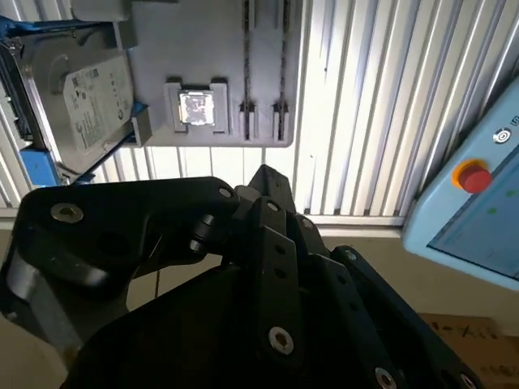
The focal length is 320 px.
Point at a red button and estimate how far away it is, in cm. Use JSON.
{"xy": [474, 180], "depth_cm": 34.0}
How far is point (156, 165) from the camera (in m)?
0.392
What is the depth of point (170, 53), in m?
0.318
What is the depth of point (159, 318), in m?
0.064
